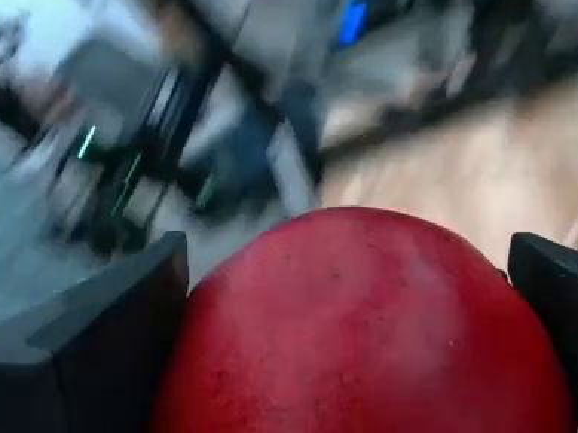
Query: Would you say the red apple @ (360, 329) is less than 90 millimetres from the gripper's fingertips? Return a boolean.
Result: true
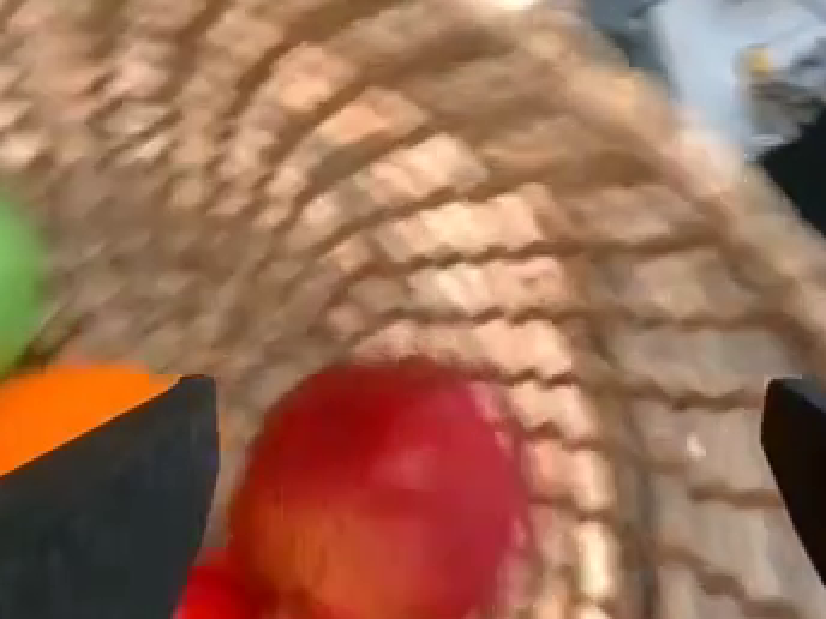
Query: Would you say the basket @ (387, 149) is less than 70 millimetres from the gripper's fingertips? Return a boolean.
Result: false
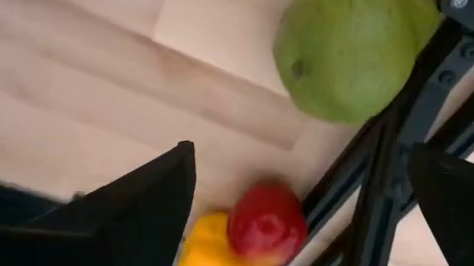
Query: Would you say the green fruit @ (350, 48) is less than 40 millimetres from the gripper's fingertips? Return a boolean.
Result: false
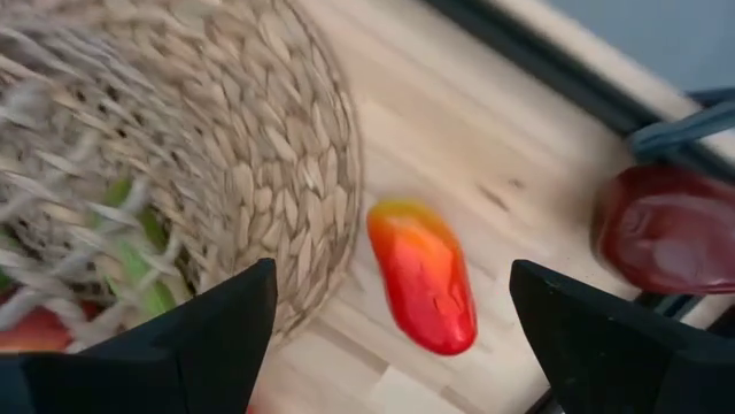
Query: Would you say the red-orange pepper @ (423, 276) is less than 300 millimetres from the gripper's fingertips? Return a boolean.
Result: true
